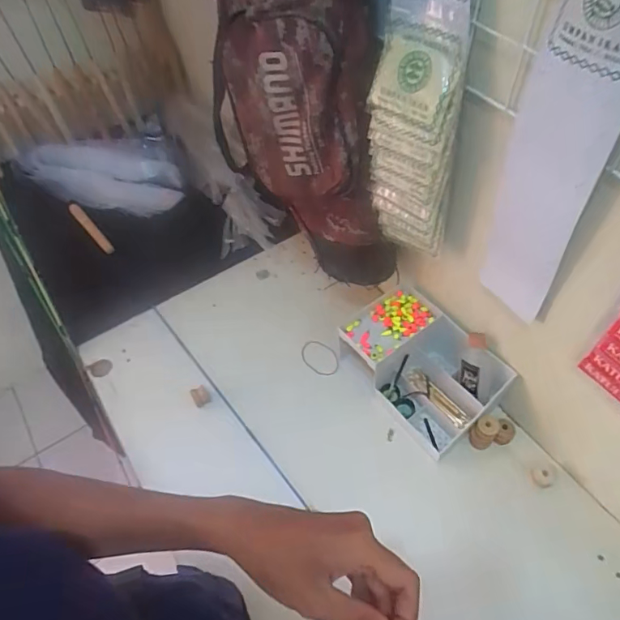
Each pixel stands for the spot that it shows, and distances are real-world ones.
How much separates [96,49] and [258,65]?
2.493 feet

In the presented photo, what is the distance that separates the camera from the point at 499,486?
663 mm

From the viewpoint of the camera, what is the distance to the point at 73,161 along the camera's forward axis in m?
1.062

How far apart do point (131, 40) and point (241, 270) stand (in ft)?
1.948

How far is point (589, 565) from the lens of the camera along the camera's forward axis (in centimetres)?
57.5

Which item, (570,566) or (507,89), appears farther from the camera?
(570,566)

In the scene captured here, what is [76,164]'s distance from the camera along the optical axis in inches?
41.83

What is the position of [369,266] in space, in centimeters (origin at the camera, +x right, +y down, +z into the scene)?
(9.1, -6.6, 69.5)

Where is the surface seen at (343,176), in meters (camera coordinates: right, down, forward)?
(0.043, -0.166, 0.575)

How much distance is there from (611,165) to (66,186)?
1.054m

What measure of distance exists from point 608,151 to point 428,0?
0.227 metres

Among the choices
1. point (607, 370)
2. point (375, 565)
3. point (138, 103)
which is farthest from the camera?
point (138, 103)

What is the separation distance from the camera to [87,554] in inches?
13.74

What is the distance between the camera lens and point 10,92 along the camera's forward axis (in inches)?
41.05

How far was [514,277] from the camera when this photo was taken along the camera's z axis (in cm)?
51.2

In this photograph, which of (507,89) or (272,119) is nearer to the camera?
(507,89)

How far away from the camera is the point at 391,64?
475mm

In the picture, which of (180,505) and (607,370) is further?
(607,370)

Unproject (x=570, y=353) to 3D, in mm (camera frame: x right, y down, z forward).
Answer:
(304, 51, 514)

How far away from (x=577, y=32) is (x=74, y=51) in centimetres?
107.5

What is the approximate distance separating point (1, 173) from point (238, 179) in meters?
0.548

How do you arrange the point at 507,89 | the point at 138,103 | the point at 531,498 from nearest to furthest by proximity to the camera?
the point at 507,89
the point at 531,498
the point at 138,103

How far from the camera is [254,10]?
19.27 inches
